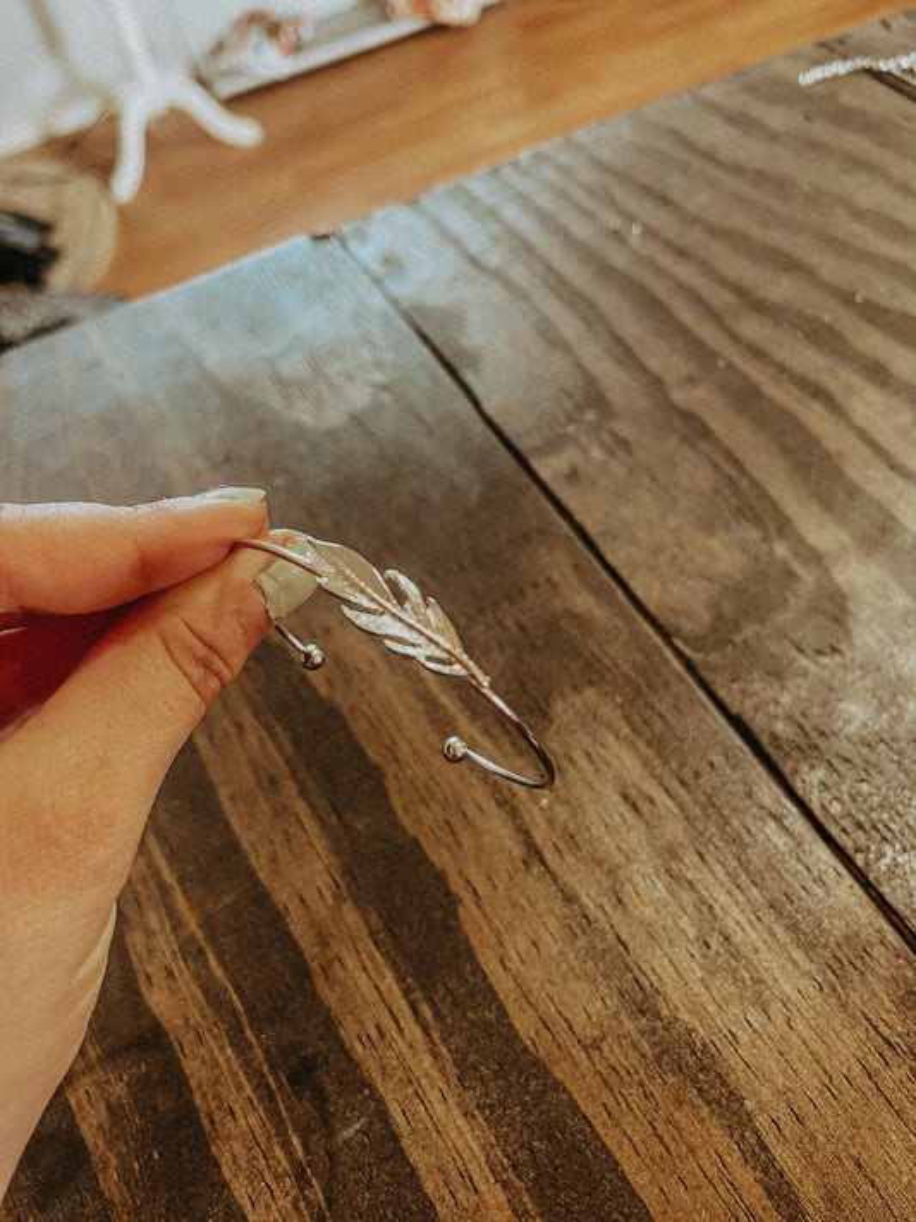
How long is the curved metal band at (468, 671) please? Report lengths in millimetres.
61

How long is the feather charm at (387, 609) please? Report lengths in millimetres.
37

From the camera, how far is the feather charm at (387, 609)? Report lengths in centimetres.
20.9

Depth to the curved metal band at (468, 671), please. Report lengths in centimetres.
20.8

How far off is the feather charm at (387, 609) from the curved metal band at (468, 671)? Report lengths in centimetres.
1.6

